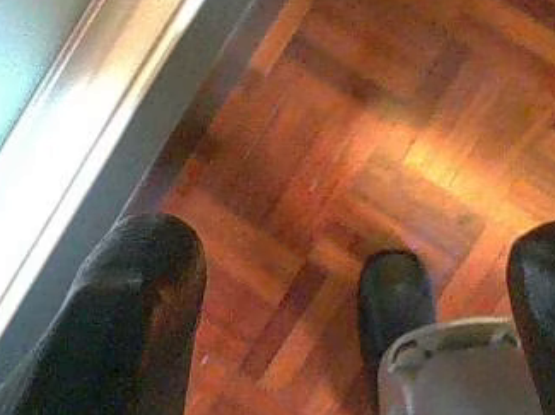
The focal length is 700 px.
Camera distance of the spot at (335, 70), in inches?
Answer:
It's 25.5 in away.
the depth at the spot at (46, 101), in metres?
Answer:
Roughly 0.497 m from the viewpoint.
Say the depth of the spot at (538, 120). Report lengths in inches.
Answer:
24.7 in.
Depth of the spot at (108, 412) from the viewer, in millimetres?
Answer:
Depth: 63 mm.
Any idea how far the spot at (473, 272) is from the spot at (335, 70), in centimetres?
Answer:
Just about 22.6 cm.
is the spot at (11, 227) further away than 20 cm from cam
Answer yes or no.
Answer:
yes
